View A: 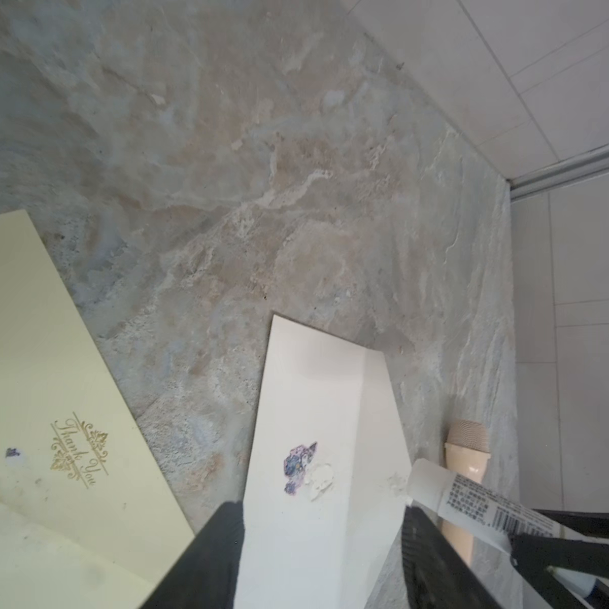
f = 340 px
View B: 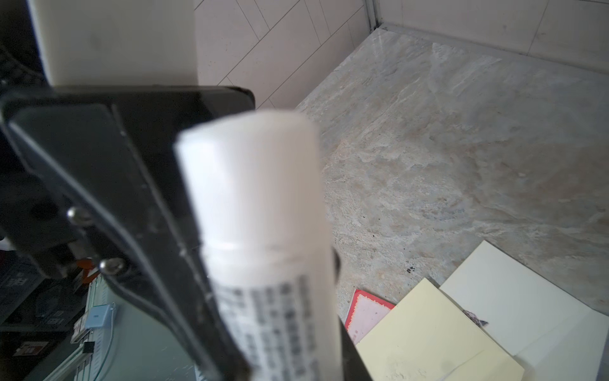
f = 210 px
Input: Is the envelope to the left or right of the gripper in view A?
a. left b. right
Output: a.
